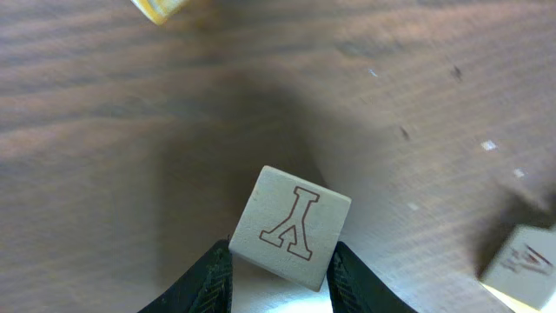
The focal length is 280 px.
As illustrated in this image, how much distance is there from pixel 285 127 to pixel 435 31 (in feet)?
0.271

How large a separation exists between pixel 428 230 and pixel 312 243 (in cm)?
6.5

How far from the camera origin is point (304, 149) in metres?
0.122

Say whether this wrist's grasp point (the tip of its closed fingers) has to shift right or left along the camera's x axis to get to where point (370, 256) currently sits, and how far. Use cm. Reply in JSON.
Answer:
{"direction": "right", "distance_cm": 3.9}

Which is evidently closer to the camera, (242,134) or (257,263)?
(257,263)

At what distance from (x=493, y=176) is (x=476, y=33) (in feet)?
0.216

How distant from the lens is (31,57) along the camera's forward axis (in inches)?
4.80

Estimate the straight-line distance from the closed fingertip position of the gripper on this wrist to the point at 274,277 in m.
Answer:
0.027

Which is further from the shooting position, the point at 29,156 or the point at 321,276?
the point at 29,156

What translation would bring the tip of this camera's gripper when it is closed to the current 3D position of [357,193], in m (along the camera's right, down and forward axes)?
(0.034, -0.018, 0.026)

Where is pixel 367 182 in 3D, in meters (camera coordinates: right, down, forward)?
(0.038, 0.011, 0.121)

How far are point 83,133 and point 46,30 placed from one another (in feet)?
0.162

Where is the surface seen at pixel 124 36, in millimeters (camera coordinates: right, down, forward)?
(-69, -54, 124)

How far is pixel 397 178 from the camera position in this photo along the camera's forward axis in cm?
12.2

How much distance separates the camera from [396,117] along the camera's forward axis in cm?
12.4

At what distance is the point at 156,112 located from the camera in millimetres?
121

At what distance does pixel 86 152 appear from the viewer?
0.391 ft

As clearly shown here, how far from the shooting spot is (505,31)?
0.129 metres

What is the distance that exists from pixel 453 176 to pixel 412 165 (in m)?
0.019

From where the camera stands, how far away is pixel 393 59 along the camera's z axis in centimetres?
12.7

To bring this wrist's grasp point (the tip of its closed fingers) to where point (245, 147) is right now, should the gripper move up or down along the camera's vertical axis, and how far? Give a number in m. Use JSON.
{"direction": "up", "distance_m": 0.038}

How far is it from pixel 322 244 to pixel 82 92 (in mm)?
118

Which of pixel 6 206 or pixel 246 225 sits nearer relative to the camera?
pixel 246 225

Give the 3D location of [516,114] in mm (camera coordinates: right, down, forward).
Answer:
(107, -19, 126)

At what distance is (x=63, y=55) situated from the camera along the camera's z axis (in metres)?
0.122
